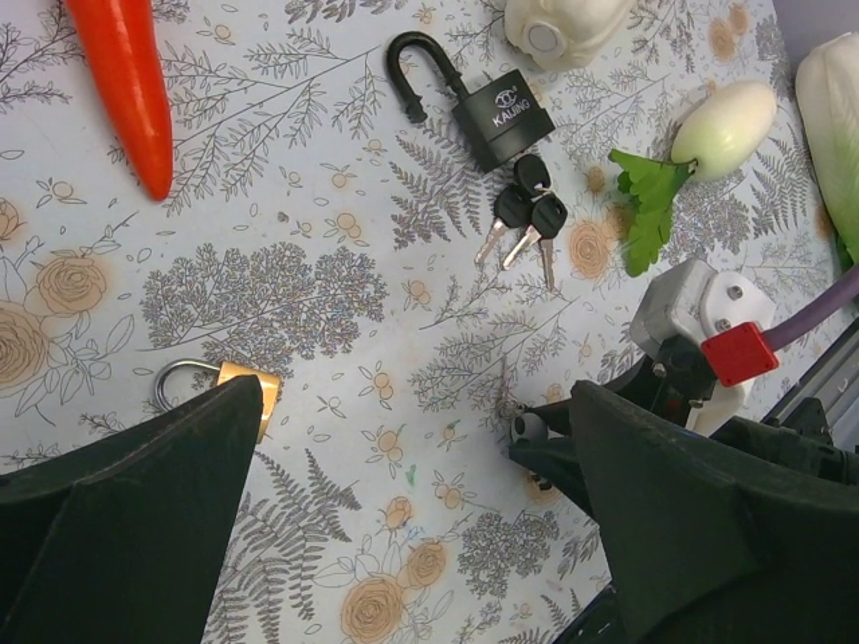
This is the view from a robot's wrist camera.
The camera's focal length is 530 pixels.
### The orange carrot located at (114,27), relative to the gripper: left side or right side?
Left

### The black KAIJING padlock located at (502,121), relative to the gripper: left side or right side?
Right

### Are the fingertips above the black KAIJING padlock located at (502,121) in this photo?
No

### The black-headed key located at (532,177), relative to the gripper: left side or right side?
Right

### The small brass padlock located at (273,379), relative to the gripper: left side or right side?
Left

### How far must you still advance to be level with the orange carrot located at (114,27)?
About 6.5 inches

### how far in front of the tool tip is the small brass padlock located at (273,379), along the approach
About 2.9 inches

